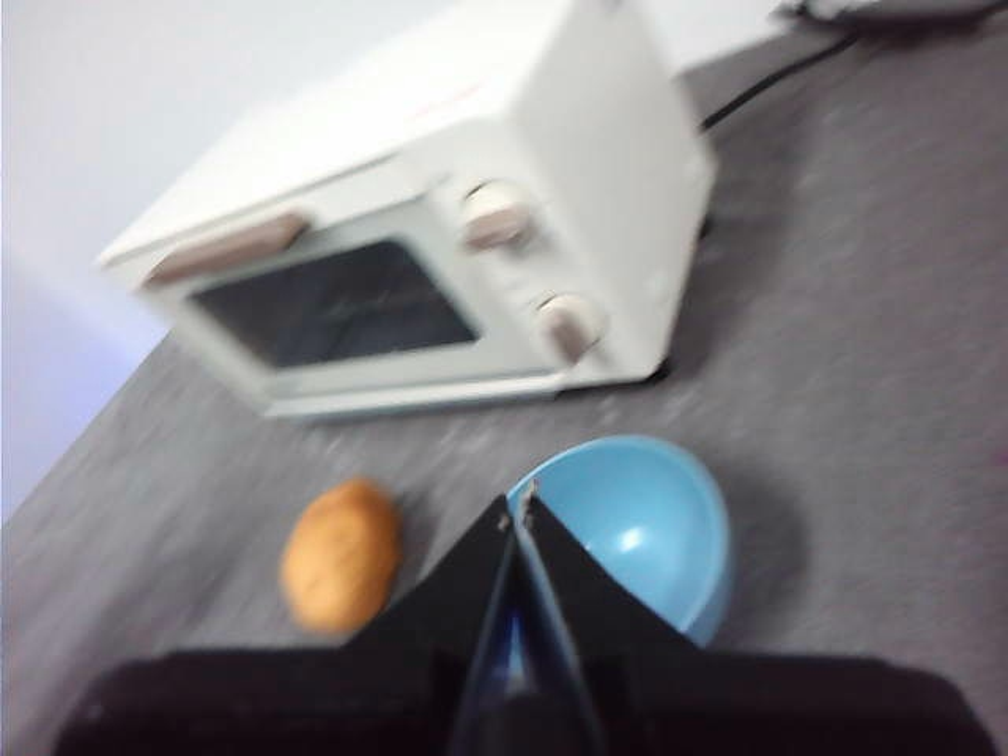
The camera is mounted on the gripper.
Check whether the width of the potato is under 10 cm. Reply YES or NO. -> YES
Camera distance of the blue bowl? -> 35.4 cm from the camera.
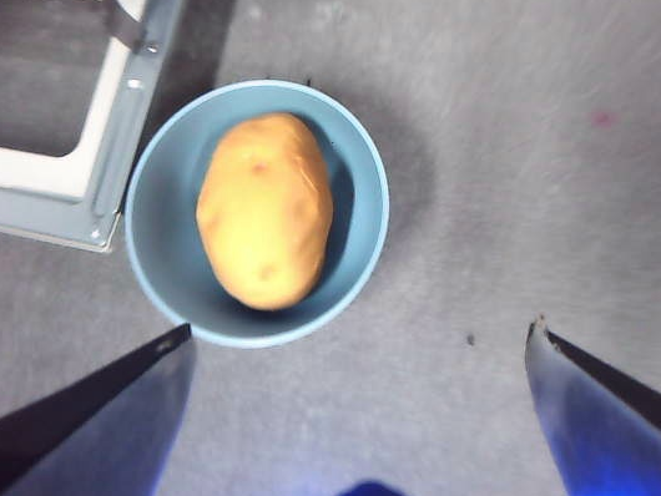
Check whether the width of the blue bowl is under 20 cm. Reply YES or NO. -> YES
Camera distance of the potato? -> 25.2 cm from the camera.
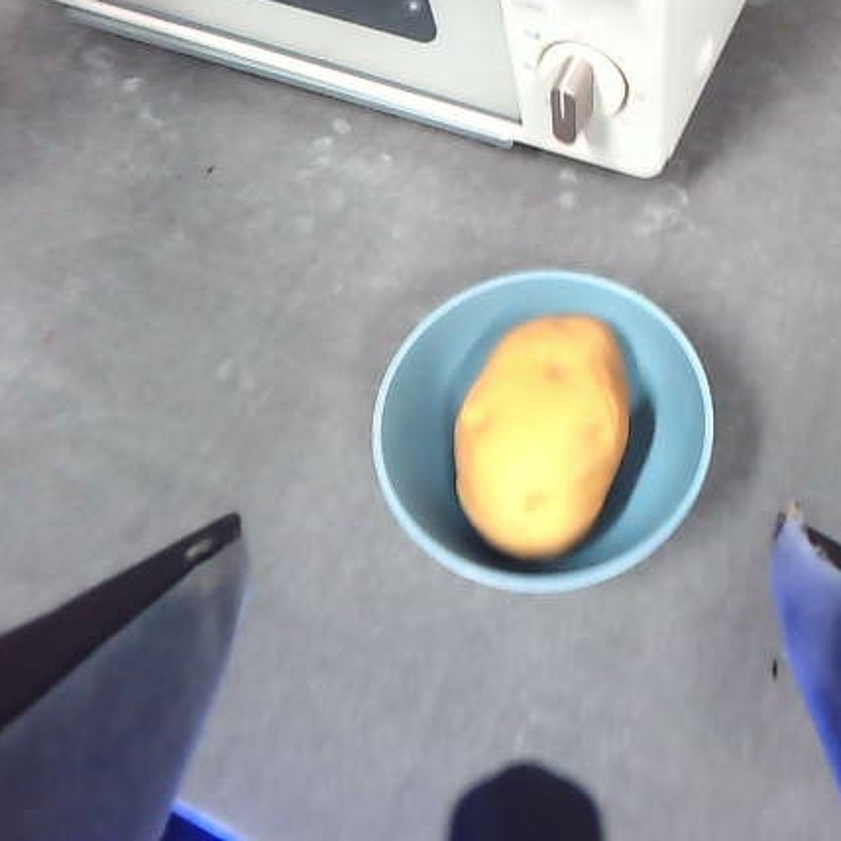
Camera distance of the potato? -> 31.3 cm from the camera.
